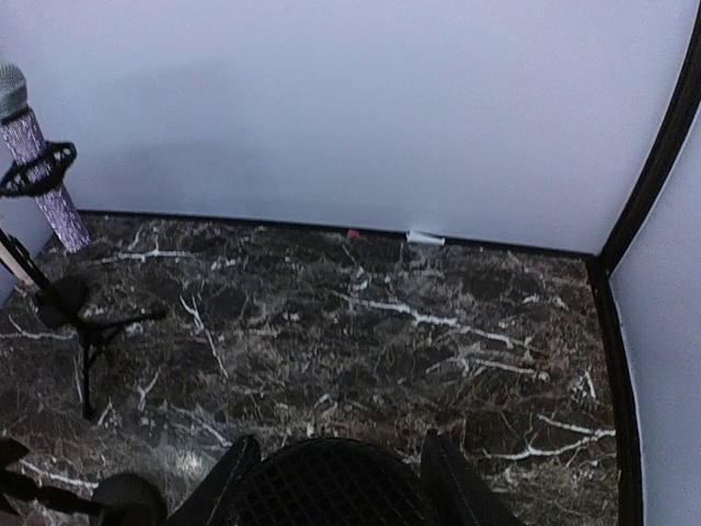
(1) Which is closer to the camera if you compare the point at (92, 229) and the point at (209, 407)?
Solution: the point at (209, 407)
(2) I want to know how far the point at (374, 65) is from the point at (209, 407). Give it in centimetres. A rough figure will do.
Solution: 48 cm
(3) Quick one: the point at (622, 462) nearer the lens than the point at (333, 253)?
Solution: yes
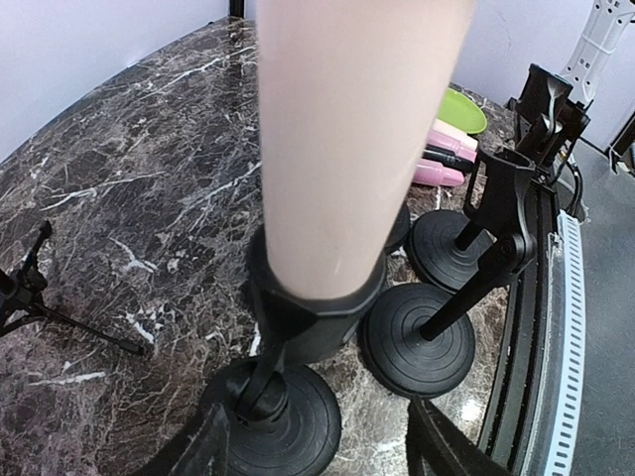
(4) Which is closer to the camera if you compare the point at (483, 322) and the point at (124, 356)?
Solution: the point at (124, 356)
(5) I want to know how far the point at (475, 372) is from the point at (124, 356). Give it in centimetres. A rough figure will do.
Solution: 32 cm
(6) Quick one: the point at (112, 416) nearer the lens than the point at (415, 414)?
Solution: no
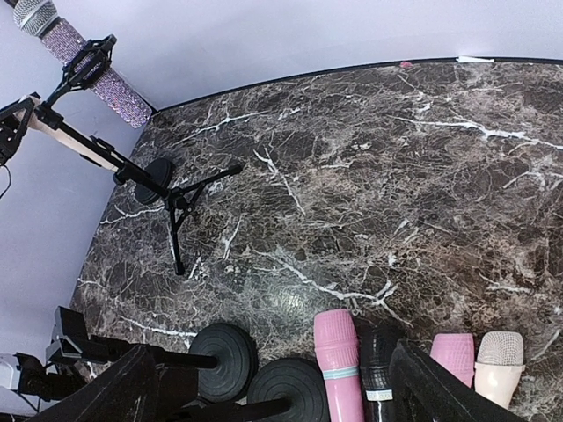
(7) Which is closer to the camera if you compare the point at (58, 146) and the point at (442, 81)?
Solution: the point at (442, 81)
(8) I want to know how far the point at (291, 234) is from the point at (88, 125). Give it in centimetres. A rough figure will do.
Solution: 67 cm
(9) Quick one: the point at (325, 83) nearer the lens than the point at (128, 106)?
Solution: no
